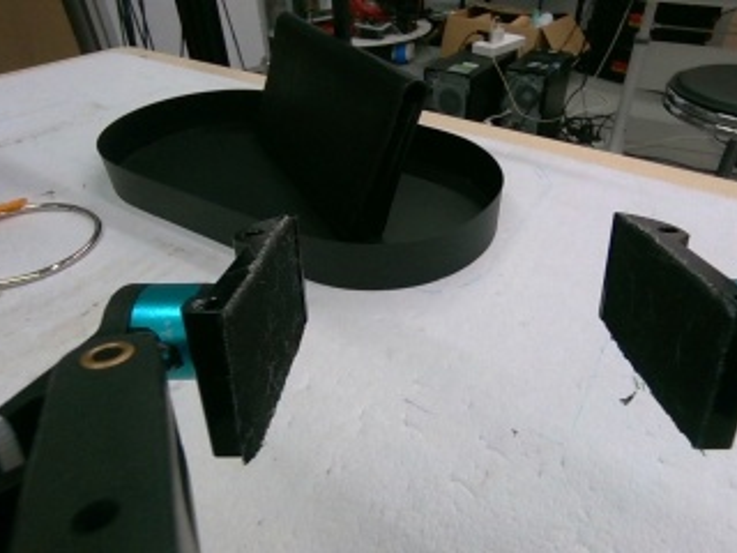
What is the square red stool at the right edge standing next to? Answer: The stool at the right edge has a round black seat, not a square red one.
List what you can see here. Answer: Gripper jaws, black oval tray, black wallet-like object, metal ring, white tabletop, stool, cardboard box, cables
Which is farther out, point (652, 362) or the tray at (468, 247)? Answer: tray at (468, 247)
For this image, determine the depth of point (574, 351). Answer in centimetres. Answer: 22.5
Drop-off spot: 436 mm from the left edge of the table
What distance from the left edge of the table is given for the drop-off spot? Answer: 436 mm
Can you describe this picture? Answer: A gripper with two dark pads is open over a white work surface, facing a low oval container with a folded-looking black object standing in it, with a cluttered room behind.
